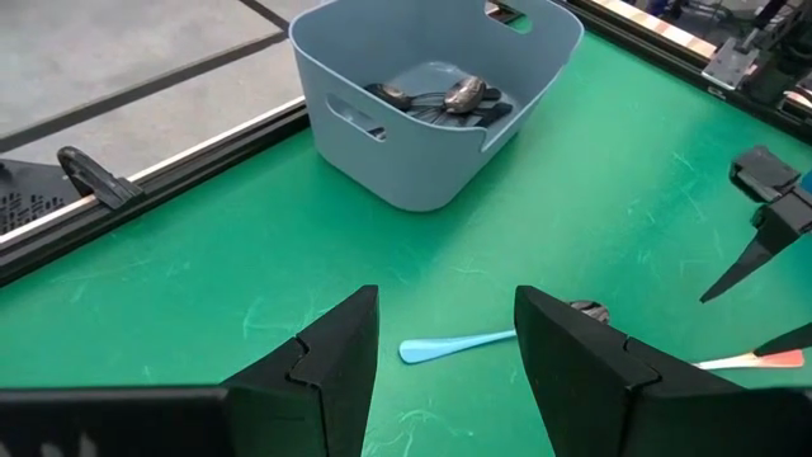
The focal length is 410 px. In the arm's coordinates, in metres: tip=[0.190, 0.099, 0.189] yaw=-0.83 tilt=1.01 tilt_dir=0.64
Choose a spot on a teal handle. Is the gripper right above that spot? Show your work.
Teal handle: pixel (419, 351)
Going straight down, the gripper lands at: (377, 444)
Gap right in the picture ≈ 0.028 m
Gap up in the picture ≈ 0.063 m
Picture right, in the arm's axes = (cos(yaw), sin(yaw)) = (cos(-0.83), sin(-0.83)) = (0.675, -0.738)
Picture up, in the arm's axes = (-sin(yaw), cos(yaw)) = (0.738, 0.675)
Move = gap right × picture right + gap up × picture up = 0.028 × (0.675, -0.738) + 0.063 × (0.738, 0.675) = (0.065, 0.022) m
New position = tip + move = (0.190, 0.099) + (0.065, 0.022) = (0.255, 0.121) m
Length of the move = √(0.065² + 0.022²) = 0.069 m
Lined up (within 0.02 m)? 0.069 ≥ 0.02, so no
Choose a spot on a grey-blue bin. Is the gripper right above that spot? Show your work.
Grey-blue bin: pixel (412, 45)
Going straight down, the gripper lands at: (377, 444)
Gap right in the picture ≈ 0.016 m
Gap up in the picture ≈ 0.413 m
Picture right, in the arm's axes = (cos(yaw), sin(yaw)) = (cos(-0.83), sin(-0.83)) = (0.675, -0.738)
Picture up, in the arm's axes = (-sin(yaw), cos(yaw)) = (0.738, 0.675)
Move = gap right × picture right + gap up × picture up = 0.016 × (0.675, -0.738) + 0.413 × (0.738, 0.675) = (0.316, 0.267) m
New position = tip + move = (0.190, 0.099) + (0.316, 0.267) = (0.506, 0.366) m
Length of the move = √(0.316² + 0.267²) = 0.414 m
Lined up (within 0.02 m)? 0.414 ≥ 0.02, so no
